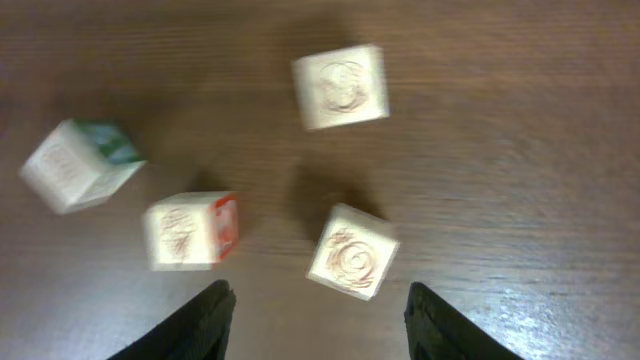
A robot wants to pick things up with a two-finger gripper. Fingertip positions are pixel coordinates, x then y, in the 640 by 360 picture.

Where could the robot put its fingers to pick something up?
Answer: [[193, 168], [213, 274]]

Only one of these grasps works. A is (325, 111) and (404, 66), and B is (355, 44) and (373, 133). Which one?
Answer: B

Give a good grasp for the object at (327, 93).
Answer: [[288, 103], [399, 83]]

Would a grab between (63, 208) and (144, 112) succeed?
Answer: Yes

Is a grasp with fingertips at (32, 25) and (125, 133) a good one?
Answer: No

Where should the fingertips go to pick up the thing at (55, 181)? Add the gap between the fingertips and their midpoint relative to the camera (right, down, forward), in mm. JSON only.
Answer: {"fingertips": [[60, 116], [140, 206]], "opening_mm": 65, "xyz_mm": [-118, -9, 176]}

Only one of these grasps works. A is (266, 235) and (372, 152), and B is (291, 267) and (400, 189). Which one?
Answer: B

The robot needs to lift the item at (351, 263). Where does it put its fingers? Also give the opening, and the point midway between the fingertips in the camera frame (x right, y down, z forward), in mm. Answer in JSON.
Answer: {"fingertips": [[304, 220], [401, 261]], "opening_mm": 54, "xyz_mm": [18, 32, 167]}

